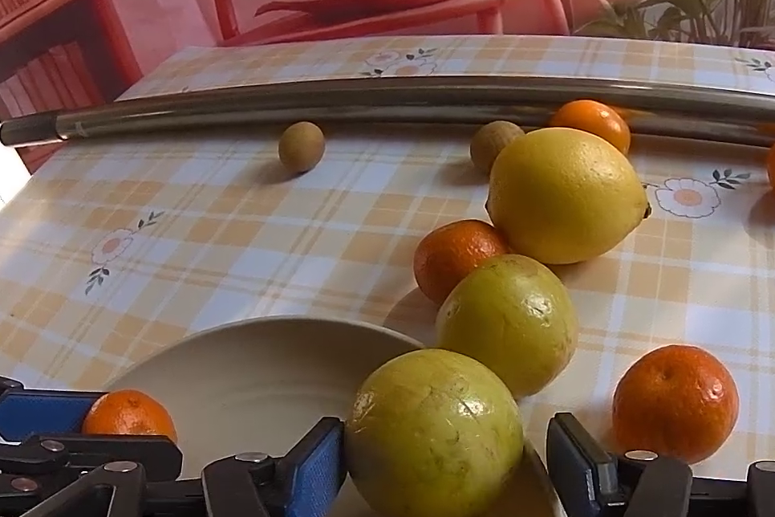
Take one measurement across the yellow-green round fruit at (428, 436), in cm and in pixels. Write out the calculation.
True size ≈ 4.0 cm
Edges: (345, 438), (522, 435)
Apparent size = √((522 - 345)² + (438 - 435)²) = 177 px
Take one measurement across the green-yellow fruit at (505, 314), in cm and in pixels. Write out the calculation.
True size ≈ 4.4 cm
Edges: (458, 283), (570, 358)
Apparent size = √((570 - 458)² + (358 - 283)²) = 135 px
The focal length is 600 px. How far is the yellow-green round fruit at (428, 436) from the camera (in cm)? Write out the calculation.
Distance from the camera = focal length · true size / apparent size = 600 · 4.0 / 177 = 13.6 cm
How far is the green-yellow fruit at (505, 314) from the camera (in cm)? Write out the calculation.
Distance from the camera = focal length · true size / apparent size = 600 · 4.4 / 135 = 19.6 cm
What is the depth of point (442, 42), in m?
0.45
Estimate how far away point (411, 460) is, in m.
0.12
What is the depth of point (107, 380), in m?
0.25
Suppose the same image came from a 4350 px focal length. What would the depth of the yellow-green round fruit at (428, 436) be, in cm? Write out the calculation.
Distance from the camera = focal length · true size / apparent size = 4350 · 4.0 / 177 = 98.3 cm
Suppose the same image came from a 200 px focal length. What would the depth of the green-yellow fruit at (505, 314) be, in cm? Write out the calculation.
Distance from the camera = focal length · true size / apparent size = 200 · 4.4 / 135 = 6.5 cm
